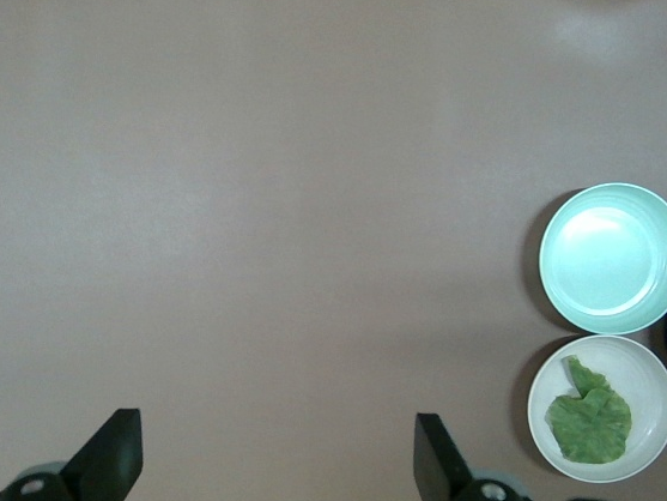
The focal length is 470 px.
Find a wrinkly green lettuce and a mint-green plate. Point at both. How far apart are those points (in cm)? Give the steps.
Wrinkly green lettuce: pixel (589, 423), depth: about 60.8 cm
Mint-green plate: pixel (613, 246), depth: about 61.5 cm
Difference across the image: about 23.7 cm
Depth difference = 61.5 - 60.8 = 0.7 cm
Straight-line distance = sqrt(difference across the image^2 + depth difference^2) = sqrt(23.7^2 + 0.7^2) = 23.7 cm
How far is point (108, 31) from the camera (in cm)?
59.7
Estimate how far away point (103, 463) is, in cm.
12.4
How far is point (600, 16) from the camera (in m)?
0.61
